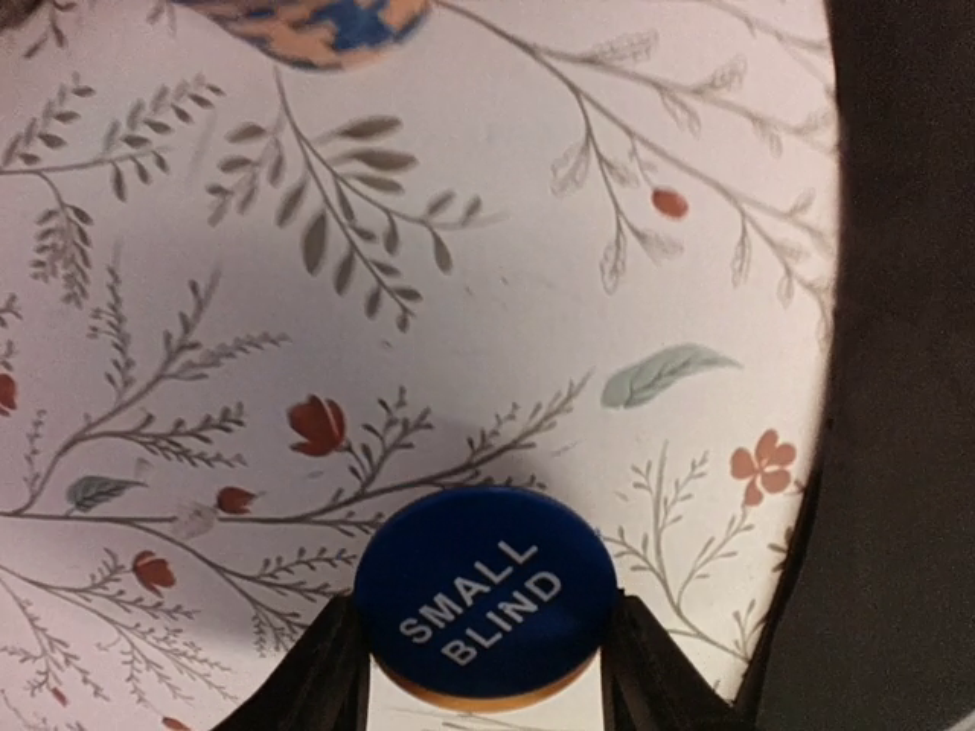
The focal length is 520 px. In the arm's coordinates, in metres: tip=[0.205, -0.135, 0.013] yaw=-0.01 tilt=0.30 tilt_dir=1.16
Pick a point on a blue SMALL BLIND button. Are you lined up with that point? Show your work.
Blue SMALL BLIND button: at (485, 585)
Where the gripper would land: (485, 621)
Gap right in the image ≈ -0.001 m
Gap up in the image ≈ 0.015 m
Image right, in the arm's axes = (cos(yaw), sin(yaw)) = (cos(-0.01), sin(-0.01)) = (1.000, -0.010)
Image up, in the arm's axes = (-sin(yaw), cos(yaw)) = (0.010, 1.000)
Move = gap right × image right + gap up × image up = -0.001 × (1.000, -0.010) + 0.015 × (0.010, 1.000) = (-0.001, 0.015) m
New position = tip + move = (0.205, -0.135) + (-0.001, 0.015) = (0.204, -0.120) m
Distance to move = √((-0.001)² + 0.015²) = 0.015 m
Lined up (within 0.02 m)? 0.015 < 0.02, so yes
